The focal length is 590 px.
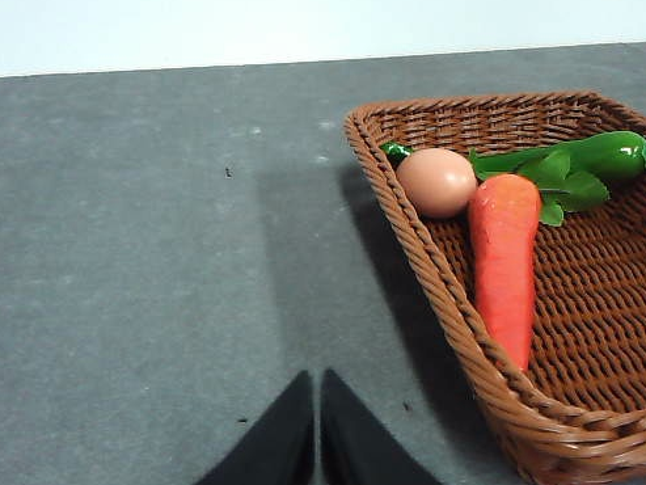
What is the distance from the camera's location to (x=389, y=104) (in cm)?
42.4

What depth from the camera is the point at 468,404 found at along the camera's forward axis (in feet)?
0.892

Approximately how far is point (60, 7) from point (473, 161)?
0.487m

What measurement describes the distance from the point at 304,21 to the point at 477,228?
451 mm

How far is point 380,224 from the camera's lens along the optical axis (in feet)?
1.328

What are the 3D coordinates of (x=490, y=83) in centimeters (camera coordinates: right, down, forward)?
(18.2, -17.3, 64.9)

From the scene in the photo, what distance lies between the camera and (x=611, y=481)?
22.6 cm

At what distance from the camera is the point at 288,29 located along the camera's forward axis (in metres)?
0.691

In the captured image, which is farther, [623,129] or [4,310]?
[623,129]

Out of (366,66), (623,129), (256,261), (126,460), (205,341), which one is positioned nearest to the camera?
(126,460)

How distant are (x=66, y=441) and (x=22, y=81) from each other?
0.529 meters

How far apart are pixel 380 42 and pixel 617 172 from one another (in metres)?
0.421

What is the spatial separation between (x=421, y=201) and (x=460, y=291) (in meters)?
0.139

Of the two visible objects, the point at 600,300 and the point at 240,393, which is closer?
the point at 240,393

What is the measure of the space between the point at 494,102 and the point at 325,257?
6.85 inches

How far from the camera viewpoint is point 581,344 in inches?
11.32

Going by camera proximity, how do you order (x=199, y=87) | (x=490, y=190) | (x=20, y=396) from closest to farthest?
(x=20, y=396) < (x=490, y=190) < (x=199, y=87)

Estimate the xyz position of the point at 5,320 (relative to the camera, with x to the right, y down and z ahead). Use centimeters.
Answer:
(-17.1, 4.2, 32.0)

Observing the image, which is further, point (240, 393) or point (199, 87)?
point (199, 87)

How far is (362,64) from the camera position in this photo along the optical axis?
70.6 centimetres

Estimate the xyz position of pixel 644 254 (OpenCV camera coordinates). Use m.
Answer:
(0.187, 0.007, 0.350)

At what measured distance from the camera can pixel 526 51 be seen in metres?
0.751

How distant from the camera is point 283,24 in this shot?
685 millimetres
